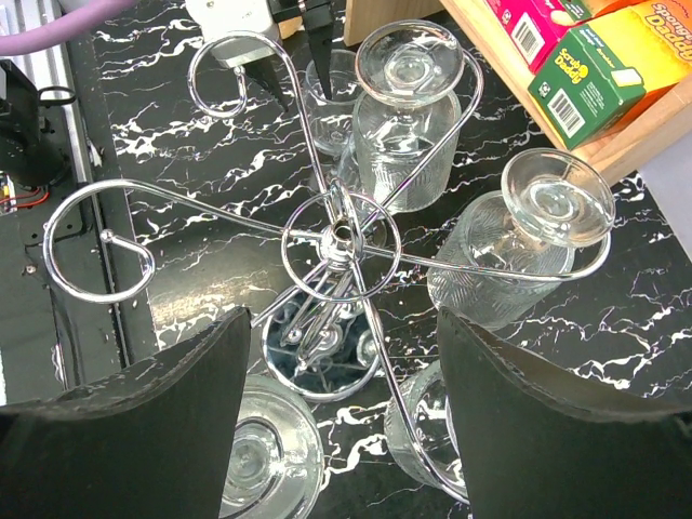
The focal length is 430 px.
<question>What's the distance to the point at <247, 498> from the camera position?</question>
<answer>15.0 cm</answer>
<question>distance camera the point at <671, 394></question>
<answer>52.6 cm</answer>
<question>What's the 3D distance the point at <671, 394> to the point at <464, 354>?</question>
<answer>57.4 cm</answer>
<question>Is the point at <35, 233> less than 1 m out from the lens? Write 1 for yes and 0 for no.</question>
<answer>1</answer>
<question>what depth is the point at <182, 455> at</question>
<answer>8.5 cm</answer>
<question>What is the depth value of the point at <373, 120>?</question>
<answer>24.9 cm</answer>
